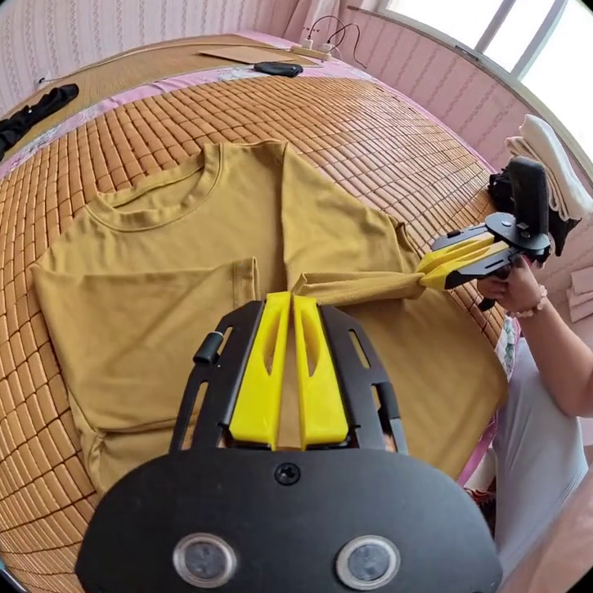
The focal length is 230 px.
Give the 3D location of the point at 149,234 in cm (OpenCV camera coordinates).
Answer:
(-17.3, -7.2, 23.3)

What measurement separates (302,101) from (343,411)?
631 mm

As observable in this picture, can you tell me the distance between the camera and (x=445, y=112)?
953 millimetres

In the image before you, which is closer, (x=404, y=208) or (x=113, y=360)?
(x=113, y=360)

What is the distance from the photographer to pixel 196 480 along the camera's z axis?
4.2 cm

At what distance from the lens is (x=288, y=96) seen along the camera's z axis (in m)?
0.45

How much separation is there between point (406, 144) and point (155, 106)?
0.60 meters

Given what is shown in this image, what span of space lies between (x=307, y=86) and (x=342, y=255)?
61.2 centimetres

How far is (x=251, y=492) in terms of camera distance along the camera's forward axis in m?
0.04

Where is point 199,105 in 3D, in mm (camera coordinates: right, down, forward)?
(-207, -406, 366)

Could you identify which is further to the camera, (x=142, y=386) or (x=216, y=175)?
(x=216, y=175)

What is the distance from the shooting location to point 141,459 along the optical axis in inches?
5.73

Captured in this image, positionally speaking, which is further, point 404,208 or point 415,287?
point 404,208

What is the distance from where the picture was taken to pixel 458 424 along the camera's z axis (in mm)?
217

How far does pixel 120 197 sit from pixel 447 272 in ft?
1.35

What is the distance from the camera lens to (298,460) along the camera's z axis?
4.9 cm

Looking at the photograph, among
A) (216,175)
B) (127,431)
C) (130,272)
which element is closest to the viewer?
(127,431)

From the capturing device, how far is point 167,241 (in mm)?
235

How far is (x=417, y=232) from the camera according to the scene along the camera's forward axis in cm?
32.6

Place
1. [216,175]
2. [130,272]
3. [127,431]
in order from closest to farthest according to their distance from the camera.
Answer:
[127,431]
[130,272]
[216,175]

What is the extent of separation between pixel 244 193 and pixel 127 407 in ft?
0.92

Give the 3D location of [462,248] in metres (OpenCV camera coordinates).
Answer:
(0.184, -0.053, 0.213)

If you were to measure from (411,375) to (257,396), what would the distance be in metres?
0.22
